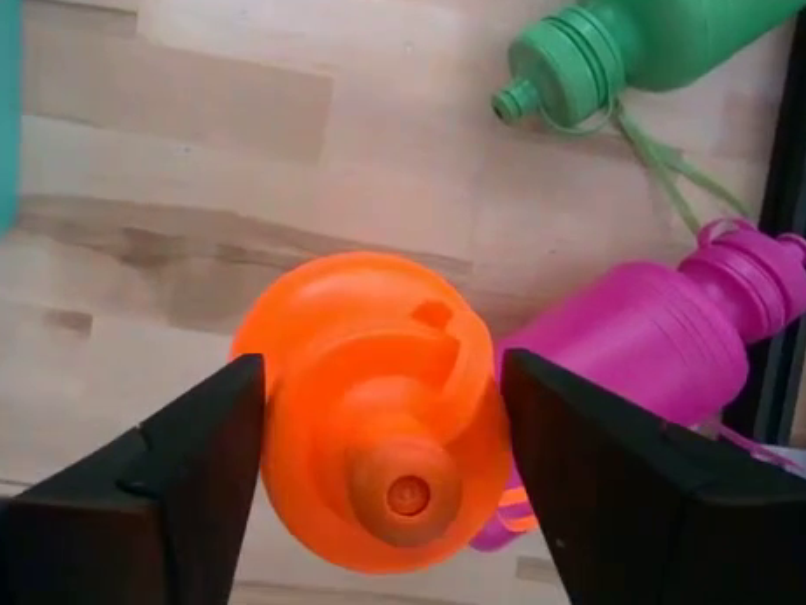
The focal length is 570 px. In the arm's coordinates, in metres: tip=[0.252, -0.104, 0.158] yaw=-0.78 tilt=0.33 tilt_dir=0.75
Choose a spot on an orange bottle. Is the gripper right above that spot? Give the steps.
Orange bottle: at (385, 445)
Going straight down, the gripper lands at: (395, 387)
Gap right in the picture ≈ -0.004 m
Gap up in the picture ≈ -0.005 m
Picture right, in the arm's axes = (cos(yaw), sin(yaw)) = (cos(-0.78), sin(-0.78)) = (0.711, -0.703)
Picture up, in the arm's axes = (-sin(yaw), cos(yaw)) = (0.703, 0.711)
Move = gap right × picture right + gap up × picture up = -0.004 × (0.711, -0.703) + (-0.005) × (0.703, 0.711) = (-0.006, -0.001) m
Goal = tip + move = (0.252, -0.104) + (-0.006, -0.001) = (0.246, -0.105) m
Length of the move = √((-0.006)² + (-0.001)²) = 0.006 m
Lined up (within 0.02 m)? 0.006 < 0.02, so yes
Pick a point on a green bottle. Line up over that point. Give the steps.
Green bottle: at (653, 28)
Going straight down, the gripper lands at: (395, 387)
Gap right in the picture ≈ 0.116 m
Gap up in the picture ≈ 0.122 m
Picture right, in the arm's axes = (cos(yaw), sin(yaw)) = (cos(-0.78), sin(-0.78)) = (0.711, -0.703)
Picture up, in the arm's axes = (-sin(yaw), cos(yaw)) = (0.703, 0.711)
Move = gap right × picture right + gap up × picture up = 0.116 × (0.711, -0.703) + 0.122 × (0.703, 0.711) = (0.168, 0.005) m
Goal = tip + move = (0.252, -0.104) + (0.168, 0.005) = (0.420, -0.099) m
Length of the move = √(0.168² + 0.005²) = 0.168 m
Lined up before the move (within 0.02 m)? 0.168 ≥ 0.02, so no
